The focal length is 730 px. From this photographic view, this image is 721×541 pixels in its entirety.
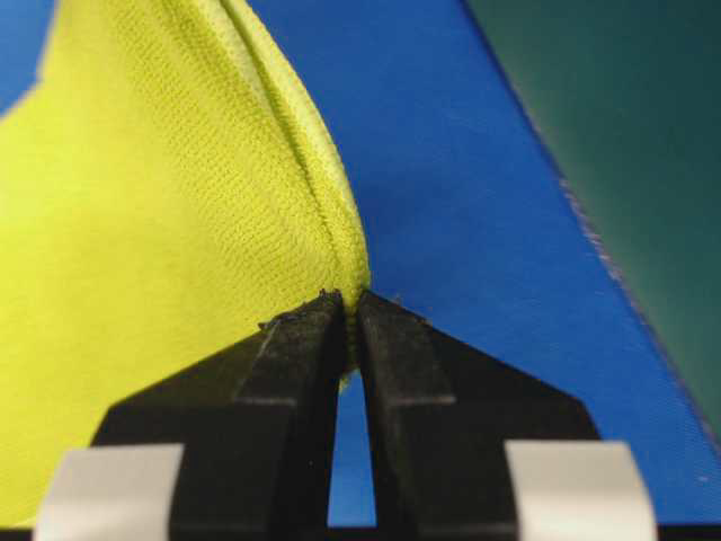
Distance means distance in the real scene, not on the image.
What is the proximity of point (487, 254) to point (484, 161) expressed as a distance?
0.041 m

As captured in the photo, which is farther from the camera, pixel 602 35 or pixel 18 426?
pixel 602 35

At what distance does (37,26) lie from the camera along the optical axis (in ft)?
0.998

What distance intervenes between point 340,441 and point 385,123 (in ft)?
0.441

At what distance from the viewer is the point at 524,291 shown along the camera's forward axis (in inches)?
11.66

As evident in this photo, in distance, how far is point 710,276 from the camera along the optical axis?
30.4 cm

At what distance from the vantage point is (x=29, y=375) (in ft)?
0.854

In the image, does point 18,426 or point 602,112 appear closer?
point 18,426

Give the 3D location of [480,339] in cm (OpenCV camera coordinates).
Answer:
(4.9, 2.3, 29.0)

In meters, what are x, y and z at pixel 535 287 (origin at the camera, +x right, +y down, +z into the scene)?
(0.073, 0.003, 0.297)

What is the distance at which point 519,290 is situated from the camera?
29.6 centimetres

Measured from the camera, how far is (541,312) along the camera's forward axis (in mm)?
294

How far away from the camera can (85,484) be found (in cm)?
7.0

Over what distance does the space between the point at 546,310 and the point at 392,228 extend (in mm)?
71

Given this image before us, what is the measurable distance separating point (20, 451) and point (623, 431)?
22.1 cm

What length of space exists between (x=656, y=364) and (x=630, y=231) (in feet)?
0.185

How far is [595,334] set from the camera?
0.964ft

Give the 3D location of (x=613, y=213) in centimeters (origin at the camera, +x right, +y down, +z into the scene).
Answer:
(10.9, -2.8, 30.9)

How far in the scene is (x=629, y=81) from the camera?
328 mm

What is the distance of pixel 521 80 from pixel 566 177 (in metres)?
0.049
